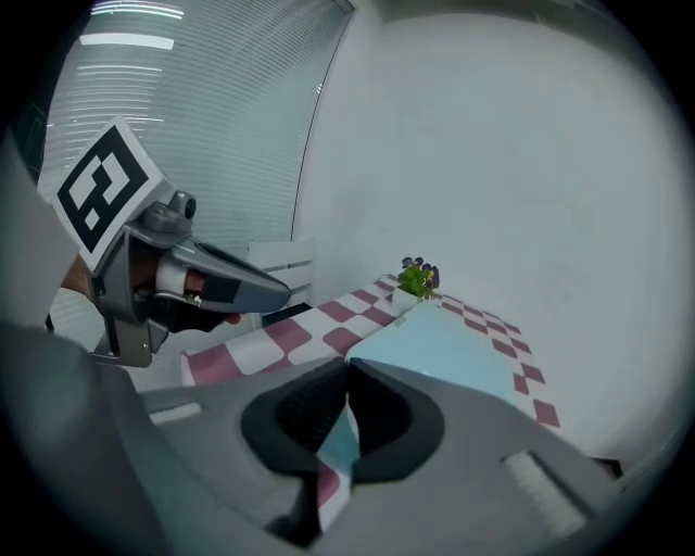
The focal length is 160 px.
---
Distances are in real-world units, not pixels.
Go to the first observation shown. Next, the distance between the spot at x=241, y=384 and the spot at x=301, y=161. I'd say 79.3 cm.
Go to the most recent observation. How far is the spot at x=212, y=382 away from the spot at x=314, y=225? ~74.7 cm
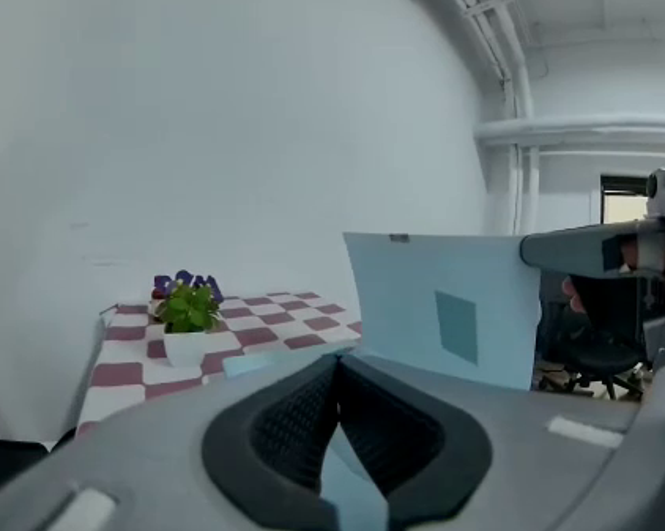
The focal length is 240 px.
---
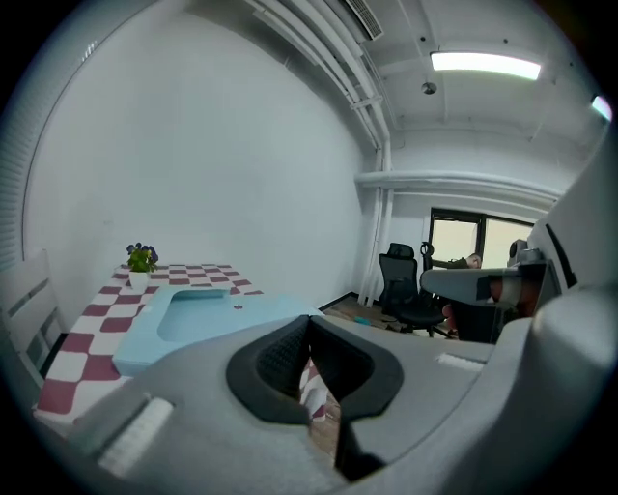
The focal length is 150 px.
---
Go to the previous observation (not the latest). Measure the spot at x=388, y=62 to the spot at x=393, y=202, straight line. Approximately 74.2 cm.
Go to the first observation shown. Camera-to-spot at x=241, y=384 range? I'd estimate 6.3 cm.
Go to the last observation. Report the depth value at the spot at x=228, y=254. It's about 86.9 cm away.
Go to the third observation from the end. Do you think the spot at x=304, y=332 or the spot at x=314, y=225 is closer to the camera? The spot at x=304, y=332 is nearer.
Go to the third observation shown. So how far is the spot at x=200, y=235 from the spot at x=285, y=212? About 65.4 cm.
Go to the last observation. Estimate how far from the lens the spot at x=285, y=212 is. Maybe 116.1 cm.
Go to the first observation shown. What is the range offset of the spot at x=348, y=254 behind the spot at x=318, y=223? About 12.3 cm.
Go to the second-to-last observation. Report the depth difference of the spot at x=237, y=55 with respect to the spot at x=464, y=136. Depth difference is -102.6 cm.
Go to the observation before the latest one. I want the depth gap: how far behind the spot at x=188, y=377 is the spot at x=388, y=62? It's 62.5 cm deeper.
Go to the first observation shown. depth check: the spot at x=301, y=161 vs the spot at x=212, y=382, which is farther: That's the spot at x=301, y=161.
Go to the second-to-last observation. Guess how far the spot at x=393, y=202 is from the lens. 112.2 cm, roughly.
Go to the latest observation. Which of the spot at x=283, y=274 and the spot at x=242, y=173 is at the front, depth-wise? The spot at x=242, y=173 is the nearer one.
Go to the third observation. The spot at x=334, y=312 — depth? The depth is 188.1 cm.
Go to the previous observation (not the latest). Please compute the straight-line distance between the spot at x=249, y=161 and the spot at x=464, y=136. 174.0 cm or so.
